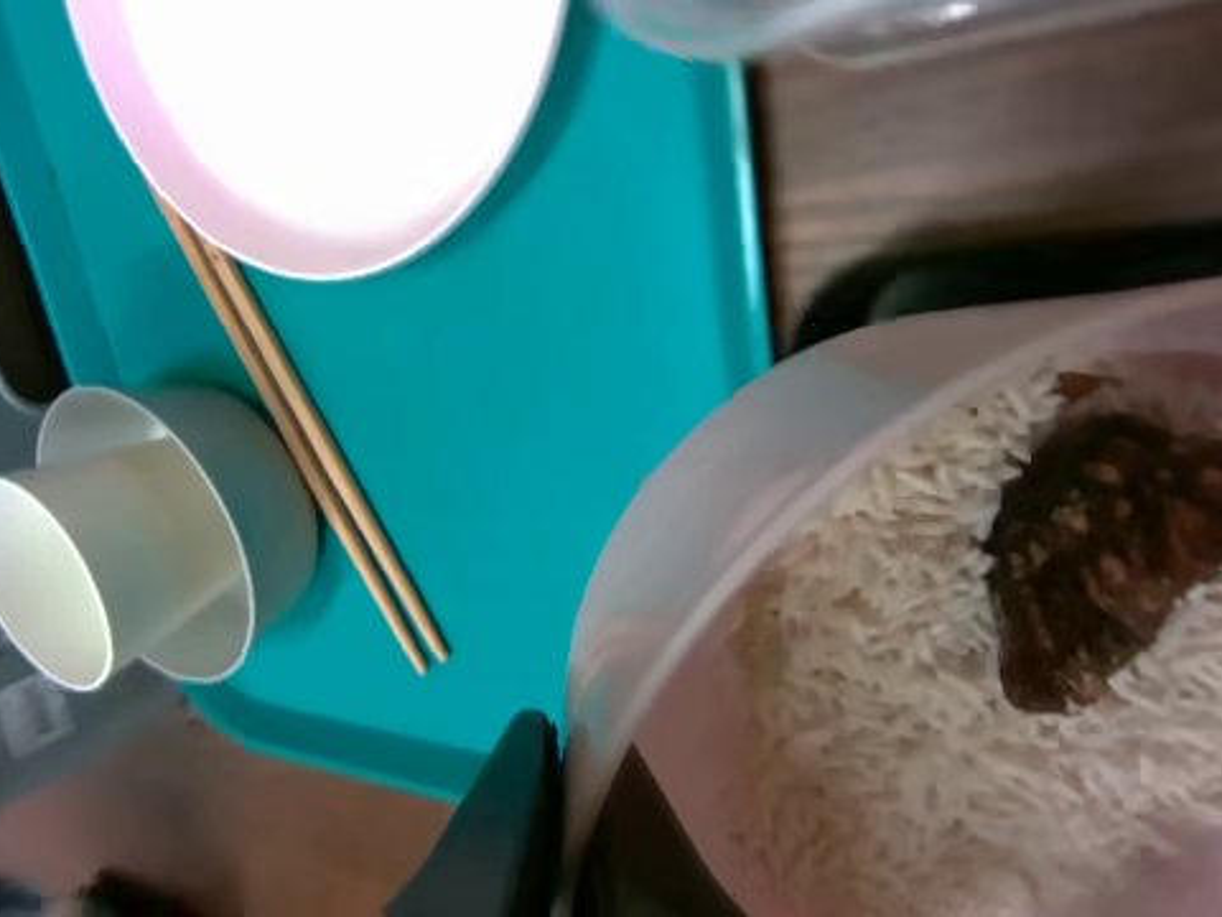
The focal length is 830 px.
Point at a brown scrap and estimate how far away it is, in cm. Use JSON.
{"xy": [1144, 520], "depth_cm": 11.9}
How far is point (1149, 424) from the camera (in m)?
0.12
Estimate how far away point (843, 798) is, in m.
0.13
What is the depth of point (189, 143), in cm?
27.5
